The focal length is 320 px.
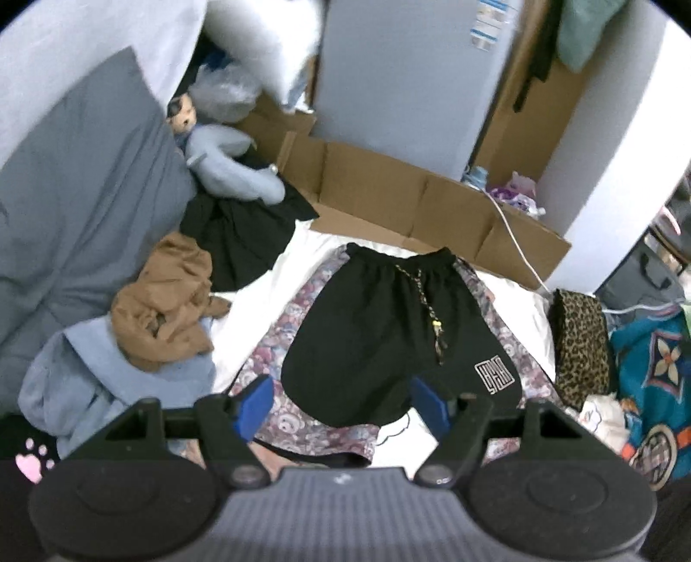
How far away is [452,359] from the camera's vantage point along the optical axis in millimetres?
617

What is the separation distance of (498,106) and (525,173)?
262 millimetres

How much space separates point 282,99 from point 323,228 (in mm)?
361

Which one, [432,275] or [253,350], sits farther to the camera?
[432,275]

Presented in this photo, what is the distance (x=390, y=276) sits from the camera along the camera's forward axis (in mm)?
710

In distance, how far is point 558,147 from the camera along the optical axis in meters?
0.69

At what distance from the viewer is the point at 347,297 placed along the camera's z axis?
667 mm

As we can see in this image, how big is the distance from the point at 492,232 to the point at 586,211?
26.1 cm

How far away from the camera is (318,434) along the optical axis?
49.3 cm

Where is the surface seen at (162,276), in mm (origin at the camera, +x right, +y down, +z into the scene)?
(-328, -51, 509)

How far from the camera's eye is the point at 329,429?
0.50 metres

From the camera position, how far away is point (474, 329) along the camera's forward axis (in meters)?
0.67

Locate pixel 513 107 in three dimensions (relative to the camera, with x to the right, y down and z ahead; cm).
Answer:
(45.5, -52.7, 64.8)

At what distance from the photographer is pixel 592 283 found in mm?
686

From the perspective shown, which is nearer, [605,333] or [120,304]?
[120,304]

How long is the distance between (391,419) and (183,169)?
0.65 metres

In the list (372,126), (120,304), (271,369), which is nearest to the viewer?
(120,304)

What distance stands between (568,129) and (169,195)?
103.0cm

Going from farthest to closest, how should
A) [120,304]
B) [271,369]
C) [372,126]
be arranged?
[372,126]
[271,369]
[120,304]

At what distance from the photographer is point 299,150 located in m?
0.74

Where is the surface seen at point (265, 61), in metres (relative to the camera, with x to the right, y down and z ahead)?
(-0.177, -0.549, 0.552)

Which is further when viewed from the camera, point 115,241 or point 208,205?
point 208,205

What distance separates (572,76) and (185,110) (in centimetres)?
100.0
